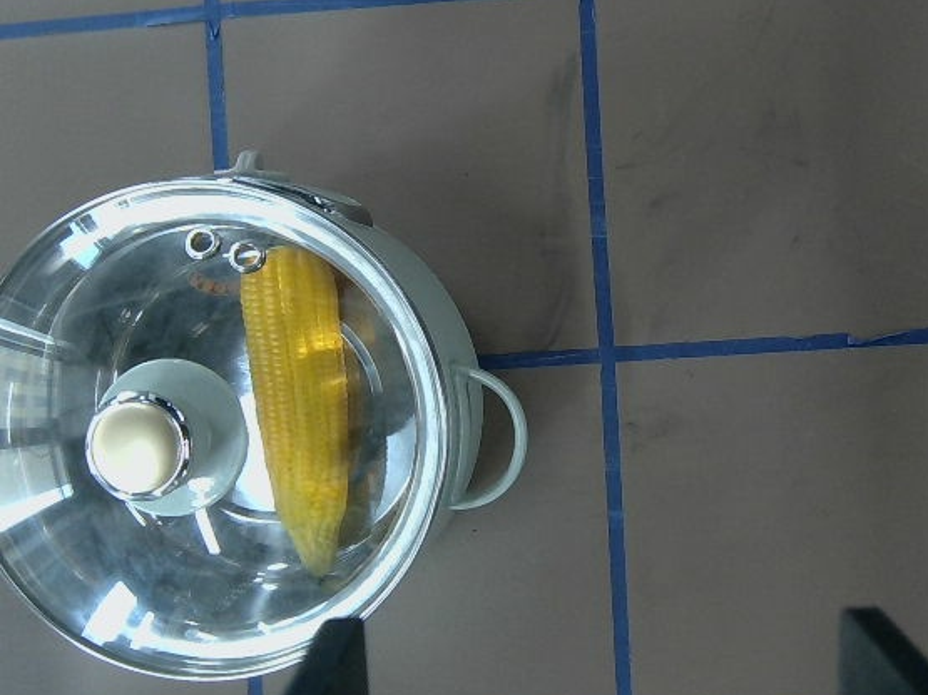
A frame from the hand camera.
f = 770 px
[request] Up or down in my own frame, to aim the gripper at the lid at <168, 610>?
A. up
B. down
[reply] B. down
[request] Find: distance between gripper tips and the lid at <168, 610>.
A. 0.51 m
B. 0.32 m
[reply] B. 0.32 m
